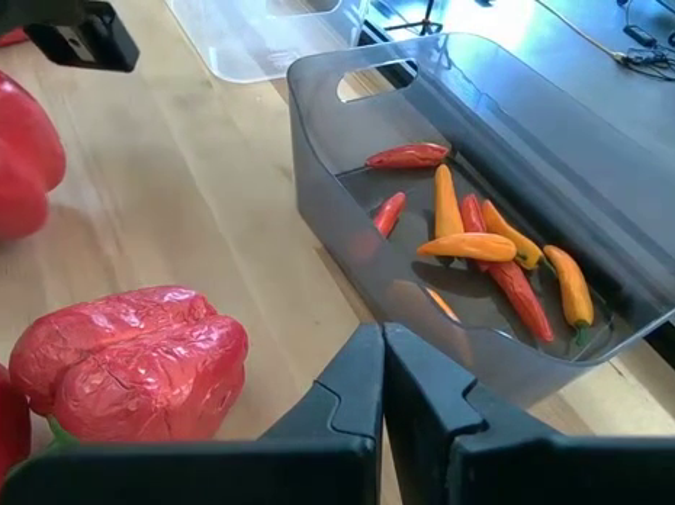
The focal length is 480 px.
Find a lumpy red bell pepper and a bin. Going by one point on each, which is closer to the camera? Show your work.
Lumpy red bell pepper: at (127, 363), depth ≈ 14.8 cm
Bin: at (582, 189), depth ≈ 26.9 cm
Comparison: 14.8 < 26.9
Closer: lumpy red bell pepper
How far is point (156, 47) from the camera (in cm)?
38.1
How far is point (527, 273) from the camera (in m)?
0.271
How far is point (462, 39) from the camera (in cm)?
28.6
